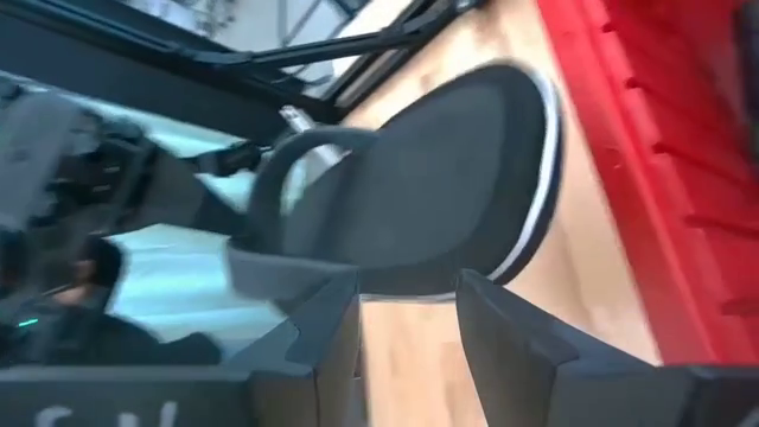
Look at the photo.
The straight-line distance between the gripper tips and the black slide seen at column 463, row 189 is 72 millimetres.
